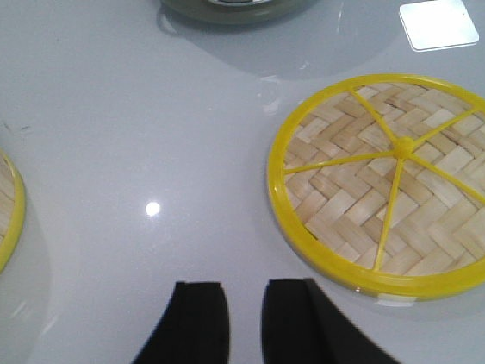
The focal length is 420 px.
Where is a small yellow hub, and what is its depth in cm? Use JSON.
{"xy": [405, 146], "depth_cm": 33.9}
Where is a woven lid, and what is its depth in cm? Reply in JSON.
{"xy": [393, 167], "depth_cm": 34.2}
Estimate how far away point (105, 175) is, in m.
0.416
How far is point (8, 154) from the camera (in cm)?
44.1
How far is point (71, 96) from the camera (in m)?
0.473
